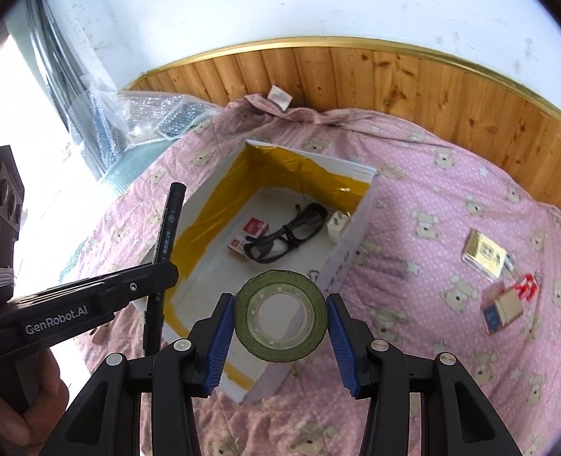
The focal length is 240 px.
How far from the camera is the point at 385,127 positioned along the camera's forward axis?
44.3 centimetres

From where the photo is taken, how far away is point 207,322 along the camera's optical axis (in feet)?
0.299

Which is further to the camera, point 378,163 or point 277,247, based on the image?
point 378,163

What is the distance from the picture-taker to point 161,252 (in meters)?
0.157

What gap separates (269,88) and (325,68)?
0.601 ft

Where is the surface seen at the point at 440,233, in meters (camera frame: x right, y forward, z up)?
(0.269, 0.335, -0.006)

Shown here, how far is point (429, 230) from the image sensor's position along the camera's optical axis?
1.127 feet

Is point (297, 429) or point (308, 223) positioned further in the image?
point (308, 223)

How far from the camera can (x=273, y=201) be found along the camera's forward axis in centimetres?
44.3

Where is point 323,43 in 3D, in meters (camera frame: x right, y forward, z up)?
(0.090, 0.379, 0.385)

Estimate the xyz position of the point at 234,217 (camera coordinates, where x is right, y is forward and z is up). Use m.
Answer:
(-0.084, 0.431, 0.020)

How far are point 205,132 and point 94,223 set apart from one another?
1.547 feet

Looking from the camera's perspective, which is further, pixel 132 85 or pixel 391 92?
pixel 132 85

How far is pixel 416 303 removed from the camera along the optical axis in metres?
0.288

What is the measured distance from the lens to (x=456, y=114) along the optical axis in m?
0.336

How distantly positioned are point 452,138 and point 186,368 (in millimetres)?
561

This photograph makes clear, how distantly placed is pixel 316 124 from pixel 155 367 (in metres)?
0.578

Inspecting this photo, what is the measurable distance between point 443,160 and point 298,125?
36.1 centimetres

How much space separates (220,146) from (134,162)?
0.423 meters

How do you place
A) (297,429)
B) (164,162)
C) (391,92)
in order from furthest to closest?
(164,162) → (391,92) → (297,429)

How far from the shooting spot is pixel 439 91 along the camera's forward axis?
32.4 centimetres

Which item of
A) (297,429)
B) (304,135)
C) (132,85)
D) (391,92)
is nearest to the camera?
(297,429)

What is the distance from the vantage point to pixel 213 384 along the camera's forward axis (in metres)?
0.067
